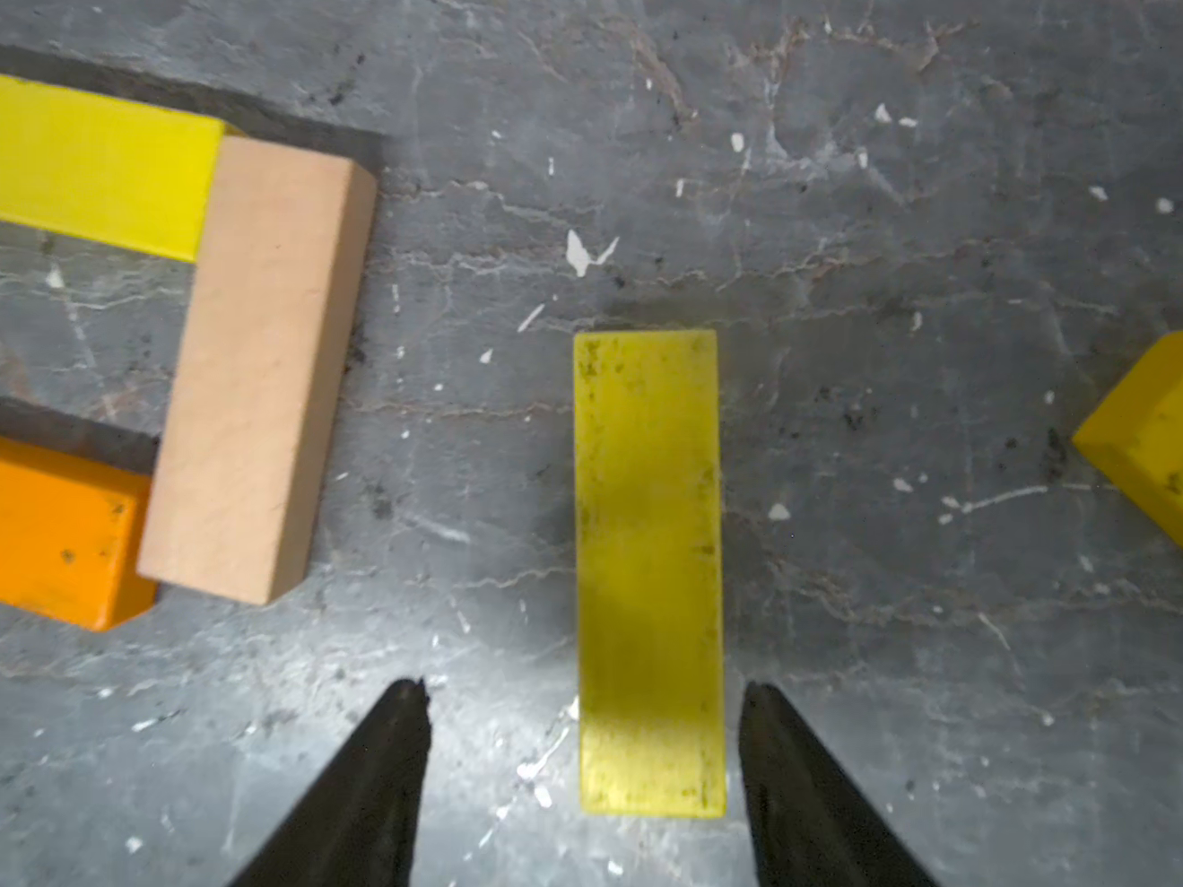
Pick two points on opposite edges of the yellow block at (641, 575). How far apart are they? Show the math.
Real span ≈ 2.8 cm
Edge pixels: (578, 576), (720, 574)
Span in pixels = √((720 − 578)² + (576 − 574)²) = 142 px
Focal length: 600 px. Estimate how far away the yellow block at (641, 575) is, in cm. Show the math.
Depth = focal length × real span / span in pixels = 600 × 2.8 / 142 = 11.8 cm
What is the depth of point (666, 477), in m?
0.120
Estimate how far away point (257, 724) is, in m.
0.139
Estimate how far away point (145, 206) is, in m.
0.130
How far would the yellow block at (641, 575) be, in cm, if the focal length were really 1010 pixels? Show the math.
Depth = focal length × real span / span in pixels = 1010 × 2.8 / 142 = 19.9 cm
